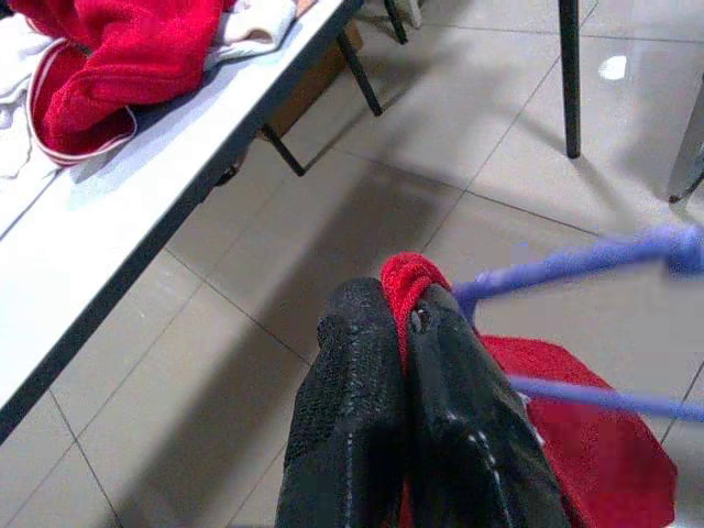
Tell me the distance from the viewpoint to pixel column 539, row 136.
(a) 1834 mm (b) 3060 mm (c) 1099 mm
c
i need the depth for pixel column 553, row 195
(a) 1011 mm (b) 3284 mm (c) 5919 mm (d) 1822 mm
a
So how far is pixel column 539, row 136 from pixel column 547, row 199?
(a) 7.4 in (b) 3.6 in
a
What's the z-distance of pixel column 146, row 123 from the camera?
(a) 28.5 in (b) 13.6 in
b
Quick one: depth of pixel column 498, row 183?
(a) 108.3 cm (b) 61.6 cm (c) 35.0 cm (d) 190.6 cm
a
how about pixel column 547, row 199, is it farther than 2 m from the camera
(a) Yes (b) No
b
